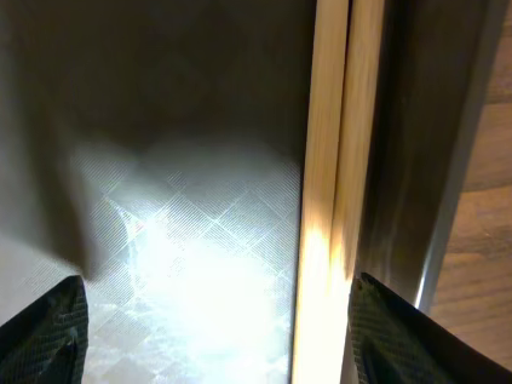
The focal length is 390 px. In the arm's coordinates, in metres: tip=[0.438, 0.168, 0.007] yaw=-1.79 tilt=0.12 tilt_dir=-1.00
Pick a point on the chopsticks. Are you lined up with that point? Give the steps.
Chopsticks: pixel (337, 130)
Where the gripper would land: (216, 269)
Offset right in the picture ≈ 0.029 m
Offset up in the picture ≈ 0.041 m
Picture right, in the arm's axes = (cos(yaw), sin(yaw)) = (cos(-1.79), sin(-1.79)) = (-0.217, -0.976)
Picture up, in the arm's axes = (-sin(yaw), cos(yaw)) = (0.976, -0.217)
Move = offset right * picture right + offset up * picture up = 0.029 * (-0.217, -0.976) + 0.041 * (0.976, -0.217) = (0.034, -0.037) m
Goal = tip + move = (0.438, 0.168) + (0.034, -0.037) = (0.472, 0.131) m
Length of the move = sqrt(0.034^2 + (-0.037)^2) = 0.050 m
Lined up (within 0.02 m)? 0.050 >= 0.02, so no
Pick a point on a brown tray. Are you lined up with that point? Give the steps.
Brown tray: pixel (450, 93)
Where the gripper would land: (216, 269)
Offset right in the picture ≈ 0.052 m
Offset up in the picture ≈ 0.051 m
Picture right, in the arm's axes = (cos(yaw), sin(yaw)) = (cos(-1.79), sin(-1.79)) = (-0.217, -0.976)
Picture up, in the arm's axes = (-sin(yaw), cos(yaw)) = (0.976, -0.217)
Move = offset right * picture right + offset up * picture up = 0.052 * (-0.217, -0.976) + 0.051 * (0.976, -0.217) = (0.038, -0.062) m
Goal = tip + move = (0.438, 0.168) + (0.038, -0.062) = (0.476, 0.106) m
Length of the move = sqrt(0.038^2 + (-0.062)^2) = 0.073 m
Lined up (within 0.02 m)? 0.073 >= 0.02, so no
